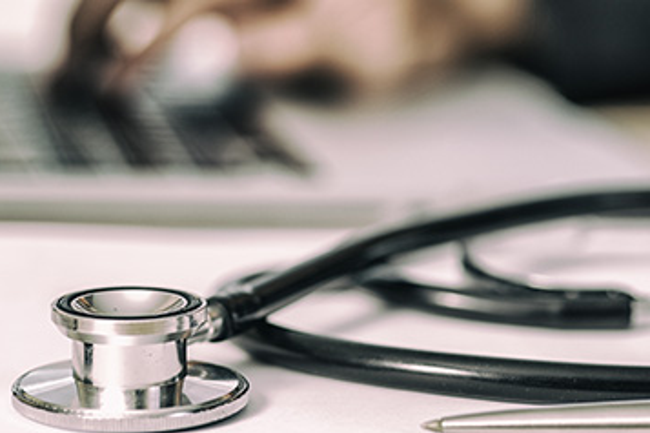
The stethoscope chest piece appears at a camera distance of 17 in.
The overall length of the stethoscope chest piece works out to 2 in.
Between the laptop keyboard at [79, 130] and the stethoscope chest piece at [130, 366], the distance is 17 in.
